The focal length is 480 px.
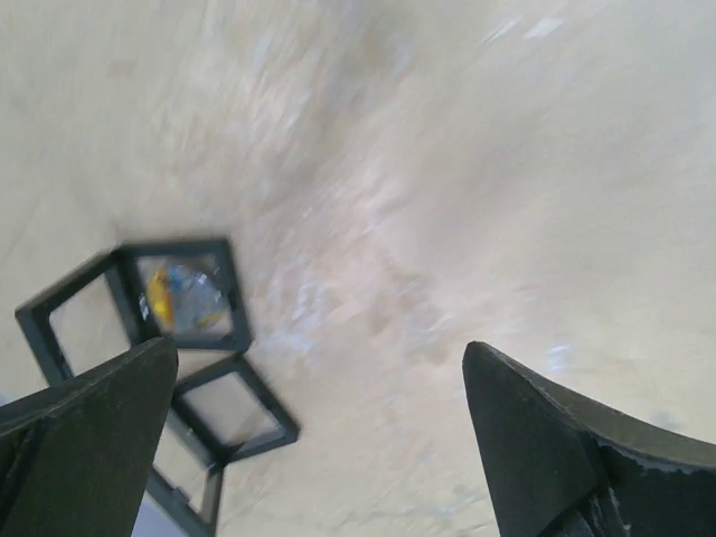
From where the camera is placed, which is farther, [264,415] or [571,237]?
[264,415]

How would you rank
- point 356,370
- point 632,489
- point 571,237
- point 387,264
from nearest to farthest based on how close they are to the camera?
point 632,489 → point 571,237 → point 387,264 → point 356,370

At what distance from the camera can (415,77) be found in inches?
8.12

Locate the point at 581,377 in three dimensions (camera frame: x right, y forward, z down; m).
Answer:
(0.118, 0.258, 0.058)

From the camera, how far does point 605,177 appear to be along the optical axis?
211 mm

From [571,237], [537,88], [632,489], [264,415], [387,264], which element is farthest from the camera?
[264,415]

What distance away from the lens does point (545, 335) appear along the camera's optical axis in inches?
9.86

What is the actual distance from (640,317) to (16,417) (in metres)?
0.251

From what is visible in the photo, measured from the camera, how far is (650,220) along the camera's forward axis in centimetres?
21.6

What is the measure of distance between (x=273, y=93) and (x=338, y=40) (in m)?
0.038

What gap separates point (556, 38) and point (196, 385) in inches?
10.54

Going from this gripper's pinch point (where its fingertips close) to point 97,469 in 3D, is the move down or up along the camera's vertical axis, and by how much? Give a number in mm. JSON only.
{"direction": "down", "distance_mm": 18}

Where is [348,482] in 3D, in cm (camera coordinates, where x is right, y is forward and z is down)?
(-0.7, 32.9, 14.7)

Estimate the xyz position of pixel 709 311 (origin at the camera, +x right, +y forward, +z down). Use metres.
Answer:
(0.165, 0.229, 0.020)

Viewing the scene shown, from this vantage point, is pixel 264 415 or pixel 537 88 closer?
pixel 537 88

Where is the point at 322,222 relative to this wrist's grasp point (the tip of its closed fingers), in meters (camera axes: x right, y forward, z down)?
(-0.006, 0.097, -0.048)

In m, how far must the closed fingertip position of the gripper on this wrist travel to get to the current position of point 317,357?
0.140

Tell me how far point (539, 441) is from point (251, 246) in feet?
0.639

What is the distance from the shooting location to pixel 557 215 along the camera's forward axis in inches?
8.74

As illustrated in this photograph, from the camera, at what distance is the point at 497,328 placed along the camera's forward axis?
0.254 meters

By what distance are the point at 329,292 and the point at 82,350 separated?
0.608 feet

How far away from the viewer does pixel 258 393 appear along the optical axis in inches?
11.59

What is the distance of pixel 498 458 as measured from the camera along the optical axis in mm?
116

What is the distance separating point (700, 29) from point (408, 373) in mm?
202

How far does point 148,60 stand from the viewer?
8.79 inches

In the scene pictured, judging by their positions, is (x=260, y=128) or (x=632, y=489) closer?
(x=632, y=489)

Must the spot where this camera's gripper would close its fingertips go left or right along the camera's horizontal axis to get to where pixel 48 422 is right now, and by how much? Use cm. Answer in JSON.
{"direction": "left", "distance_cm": 4.3}
